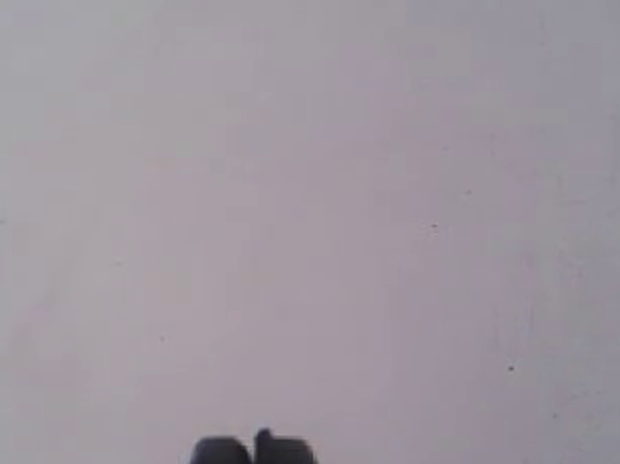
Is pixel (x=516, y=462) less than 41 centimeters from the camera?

Yep.

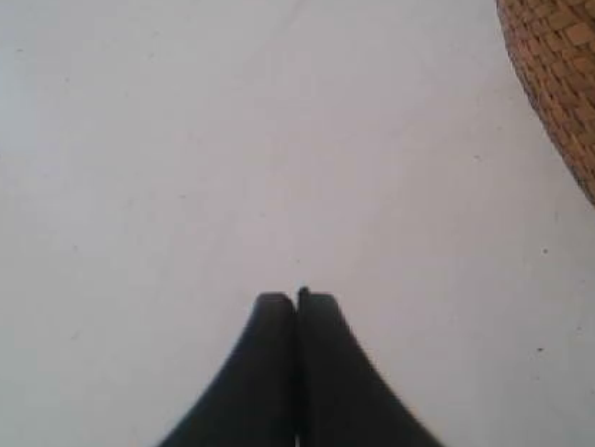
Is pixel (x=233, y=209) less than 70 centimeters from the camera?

Yep.

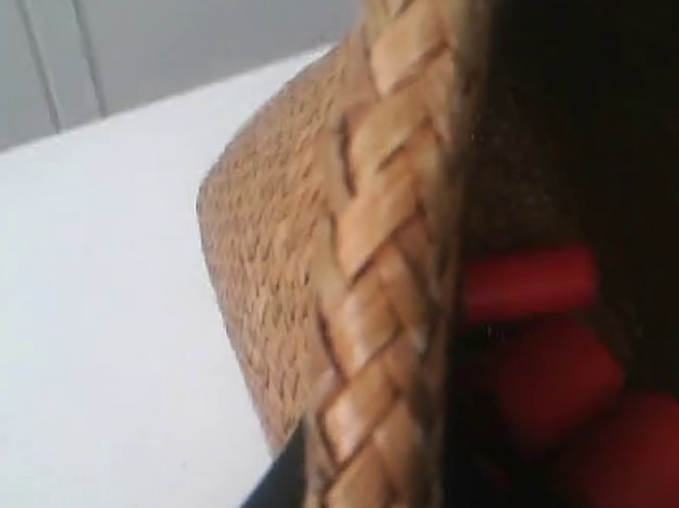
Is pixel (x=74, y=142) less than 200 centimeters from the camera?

Yep.

